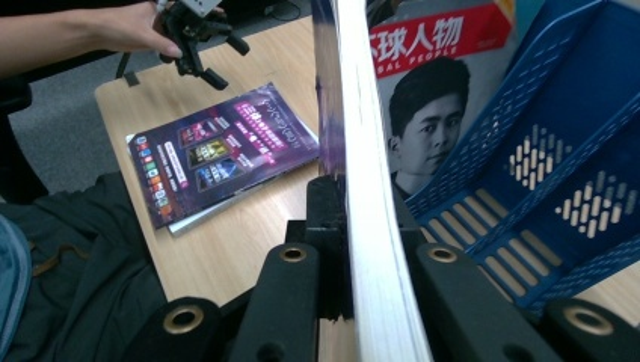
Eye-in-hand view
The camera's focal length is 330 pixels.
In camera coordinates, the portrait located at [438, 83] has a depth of 0.35 meters.
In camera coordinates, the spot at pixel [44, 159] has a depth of 1.32 meters.
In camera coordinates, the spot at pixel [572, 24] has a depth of 0.28 meters.
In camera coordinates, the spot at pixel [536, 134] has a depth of 0.39 meters.
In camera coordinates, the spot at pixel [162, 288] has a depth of 0.47 meters.
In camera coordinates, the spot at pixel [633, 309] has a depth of 0.39 meters.
